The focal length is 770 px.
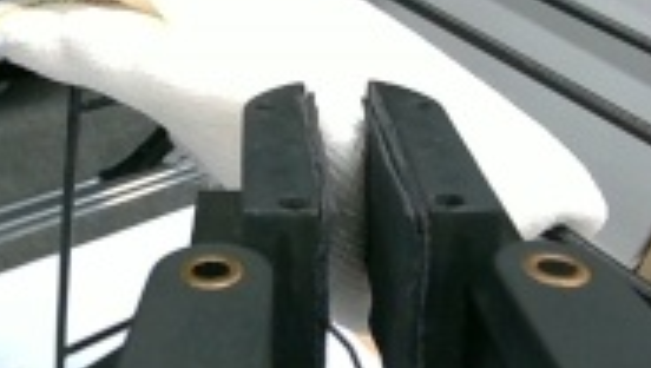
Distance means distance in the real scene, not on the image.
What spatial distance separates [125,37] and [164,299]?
8.6cm

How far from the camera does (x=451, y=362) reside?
8.2 cm

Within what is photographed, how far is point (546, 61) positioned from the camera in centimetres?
145.3

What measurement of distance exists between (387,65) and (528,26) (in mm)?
1409

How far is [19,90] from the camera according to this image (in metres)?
1.678

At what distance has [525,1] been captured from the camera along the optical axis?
4.735 feet

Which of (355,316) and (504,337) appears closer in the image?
(504,337)

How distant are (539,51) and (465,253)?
1452 mm

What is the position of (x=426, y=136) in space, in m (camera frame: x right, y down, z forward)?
(0.012, -0.006, 0.092)

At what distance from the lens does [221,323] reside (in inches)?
2.47

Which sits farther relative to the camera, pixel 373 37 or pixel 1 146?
pixel 1 146

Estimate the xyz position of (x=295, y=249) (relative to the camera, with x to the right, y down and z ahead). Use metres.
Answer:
(-0.003, 0.006, 0.078)

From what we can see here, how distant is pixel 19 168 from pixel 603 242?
1125mm

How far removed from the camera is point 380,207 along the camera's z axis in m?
0.094

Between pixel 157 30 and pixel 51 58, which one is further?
pixel 51 58

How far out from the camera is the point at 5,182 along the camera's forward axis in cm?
144.1

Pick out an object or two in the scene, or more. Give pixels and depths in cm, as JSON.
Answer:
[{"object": "cloth", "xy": [228, 8], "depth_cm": 13.4}]

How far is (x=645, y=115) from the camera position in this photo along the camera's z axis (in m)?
1.347
